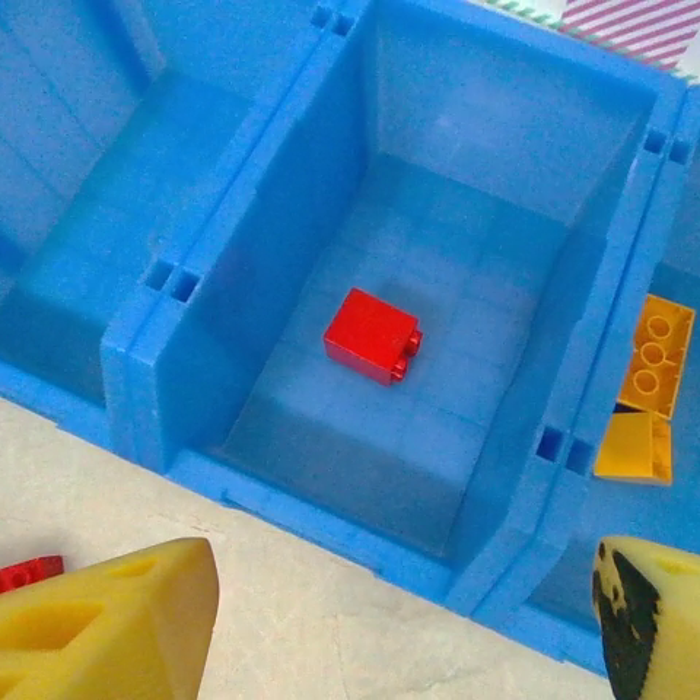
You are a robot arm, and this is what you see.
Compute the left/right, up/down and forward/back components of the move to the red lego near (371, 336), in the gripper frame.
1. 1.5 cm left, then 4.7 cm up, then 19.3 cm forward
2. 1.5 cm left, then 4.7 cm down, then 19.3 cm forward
2. 1.5 cm left, then 4.7 cm down, then 19.3 cm forward
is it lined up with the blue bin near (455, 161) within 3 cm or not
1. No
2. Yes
1. No
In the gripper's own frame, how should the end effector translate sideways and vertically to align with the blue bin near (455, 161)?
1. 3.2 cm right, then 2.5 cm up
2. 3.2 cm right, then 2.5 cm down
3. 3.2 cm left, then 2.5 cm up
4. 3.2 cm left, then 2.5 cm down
1. 3.2 cm right, then 2.5 cm up
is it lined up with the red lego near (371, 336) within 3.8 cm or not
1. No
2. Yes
1. No
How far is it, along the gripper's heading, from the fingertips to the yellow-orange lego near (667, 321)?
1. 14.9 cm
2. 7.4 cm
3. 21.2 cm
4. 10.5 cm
3. 21.2 cm
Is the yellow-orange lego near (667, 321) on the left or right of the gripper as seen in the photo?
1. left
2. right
2. right
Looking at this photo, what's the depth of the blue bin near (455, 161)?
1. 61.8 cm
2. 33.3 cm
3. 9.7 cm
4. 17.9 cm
2. 33.3 cm
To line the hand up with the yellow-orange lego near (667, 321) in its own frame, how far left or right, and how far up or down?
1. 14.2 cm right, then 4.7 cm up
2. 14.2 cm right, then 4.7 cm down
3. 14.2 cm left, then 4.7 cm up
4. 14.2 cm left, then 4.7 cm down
2. 14.2 cm right, then 4.7 cm down
